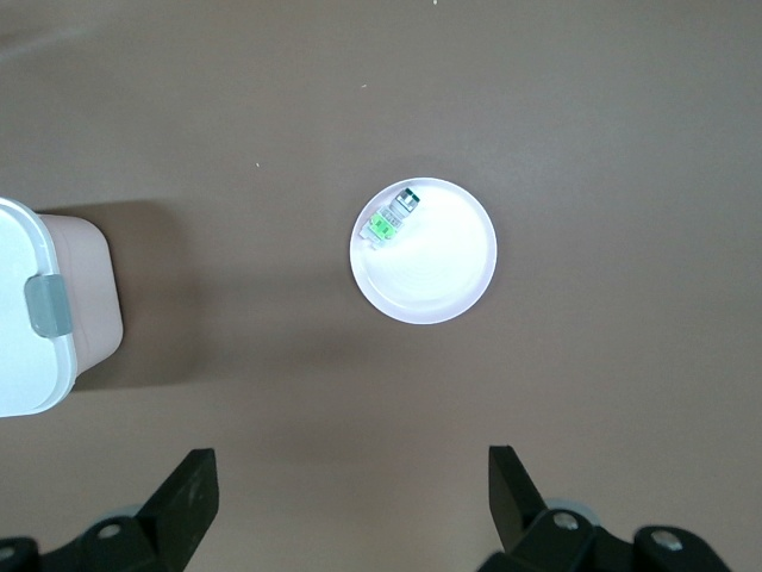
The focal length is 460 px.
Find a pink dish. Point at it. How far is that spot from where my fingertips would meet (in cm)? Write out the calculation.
Where the fingertips would meet: at (353, 455), depth ≈ 16.4 cm
Pink dish: at (442, 267), depth ≈ 59.6 cm
Ahead = object depth - fingertip depth = 59.6 - 16.4 = 43.2 cm
Right of the fingertips ≈ 8.6 cm
Down from the fingertips ≈ -8.6 cm
Total distance = sqrt(ahead^2 + right^2 + down^2) = sqrt(43.2^2 + 8.6^2 + (-8.6)^2) = 44.9 cm
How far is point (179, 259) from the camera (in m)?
0.624
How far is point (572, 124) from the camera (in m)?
0.564
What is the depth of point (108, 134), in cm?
60.4
